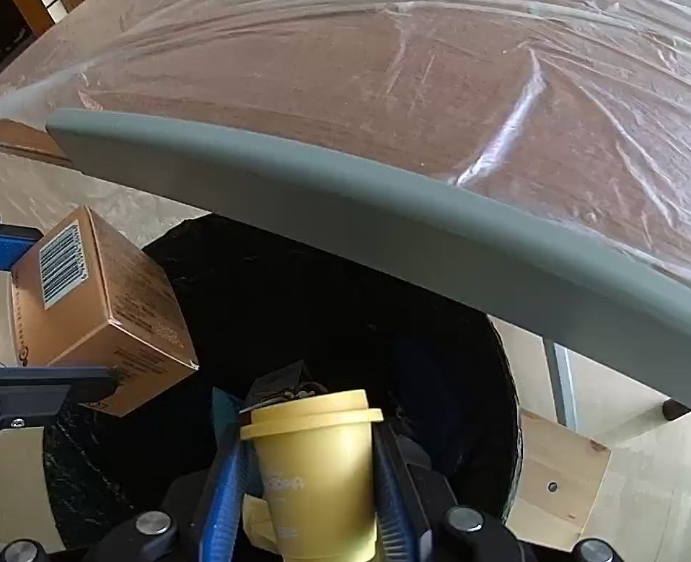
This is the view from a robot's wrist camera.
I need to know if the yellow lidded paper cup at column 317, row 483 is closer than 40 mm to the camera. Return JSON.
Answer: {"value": false}
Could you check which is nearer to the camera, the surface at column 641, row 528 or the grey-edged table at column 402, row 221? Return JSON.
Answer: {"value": "grey-edged table at column 402, row 221"}
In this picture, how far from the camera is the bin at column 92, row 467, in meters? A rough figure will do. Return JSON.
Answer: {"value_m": 0.18}
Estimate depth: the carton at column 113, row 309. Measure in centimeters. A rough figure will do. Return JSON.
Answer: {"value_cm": 12}
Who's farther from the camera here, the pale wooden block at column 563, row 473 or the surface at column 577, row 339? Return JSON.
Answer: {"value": "pale wooden block at column 563, row 473"}
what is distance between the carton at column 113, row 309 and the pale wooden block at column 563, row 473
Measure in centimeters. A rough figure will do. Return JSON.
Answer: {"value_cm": 39}
